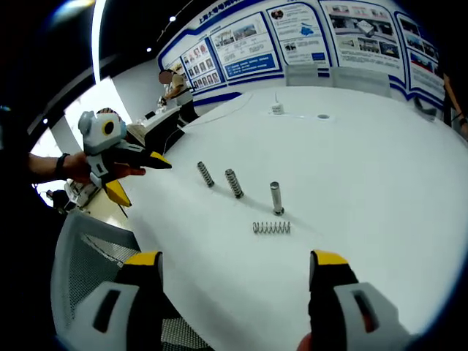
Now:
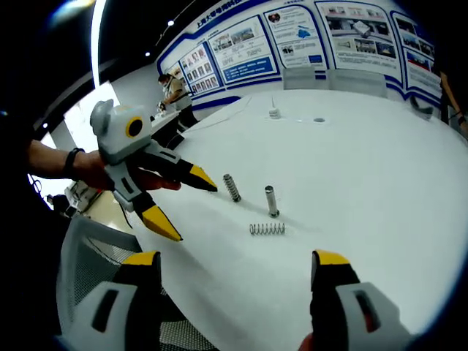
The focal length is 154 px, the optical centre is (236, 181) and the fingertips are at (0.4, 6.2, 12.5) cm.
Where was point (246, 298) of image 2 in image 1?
[247, 298]
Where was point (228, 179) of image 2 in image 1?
[230, 174]
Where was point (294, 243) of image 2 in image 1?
[299, 242]
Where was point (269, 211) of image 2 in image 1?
[273, 209]
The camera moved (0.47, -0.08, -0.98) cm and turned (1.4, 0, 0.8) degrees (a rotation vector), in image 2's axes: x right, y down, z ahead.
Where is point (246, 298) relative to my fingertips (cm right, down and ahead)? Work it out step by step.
Same point in image 1: (247, 298)
Lens distortion: too large to triangulate
Estimated depth ~ 15.0 cm
Right of the camera ~ 1.2 cm
Down from the camera ~ 14.5 cm
From the fingertips = (right, down, depth) - fingertips = (1.2, 14.5, 15.0) - (0.4, 6.2, 12.5) = (0.8, 8.3, 2.5) cm
Would closing now pinch that exact spot? no
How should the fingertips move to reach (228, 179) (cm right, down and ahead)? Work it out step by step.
Same point in image 1: (230, 174)
Lens distortion: small
Without the rotation = (230, 174) rotated by (-1.4, 0, -0.8) degrees = (230, 178)
Shift in x = 230 - 228 = 2 px, too small to triangulate
Estimated depth ~ 25.3 cm
Right of the camera = (x - centre x) * depth / focal length = (228 - 236) * 25.3 / 154 = -1.3 cm
Down from the camera = (y - centre y) * depth / focal length = (179 - 181) * 25.3 / 154 = -0.3 cm
From the fingertips = (right, down, depth) - fingertips = (-1.3, -0.3, 25.3) - (0.4, 6.2, 12.5) = (-1.7, -6.5, 12.8) cm
Would closing now pinch that exact spot? no
